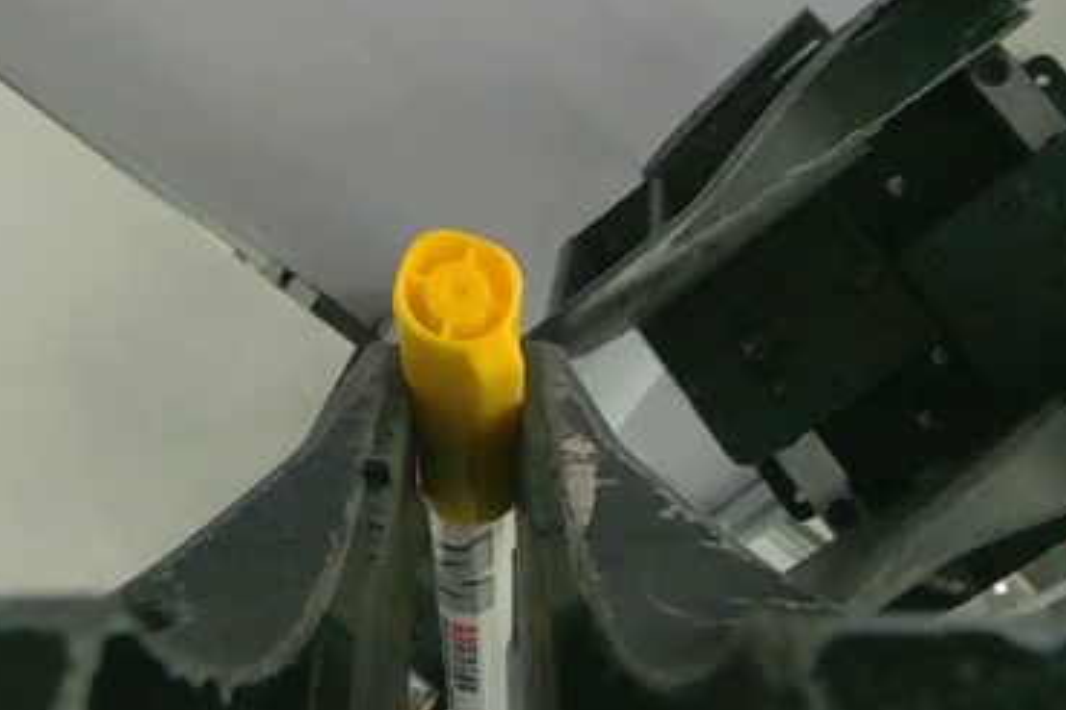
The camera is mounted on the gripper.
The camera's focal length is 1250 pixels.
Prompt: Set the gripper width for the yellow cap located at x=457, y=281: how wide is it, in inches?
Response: 0.4 inches

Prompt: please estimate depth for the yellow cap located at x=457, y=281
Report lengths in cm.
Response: 11.5 centimetres

